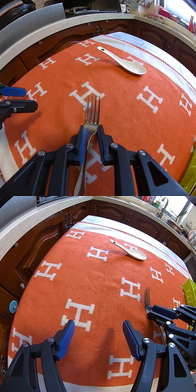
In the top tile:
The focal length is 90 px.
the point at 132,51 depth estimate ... 25.0 cm.
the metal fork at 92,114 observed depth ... 13.9 cm.
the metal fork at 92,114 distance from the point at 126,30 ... 73.8 cm.
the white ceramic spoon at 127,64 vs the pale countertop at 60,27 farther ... The pale countertop.
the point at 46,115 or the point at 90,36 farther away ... The point at 90,36.
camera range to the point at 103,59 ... 21.8 cm.
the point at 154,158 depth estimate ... 9.7 cm.
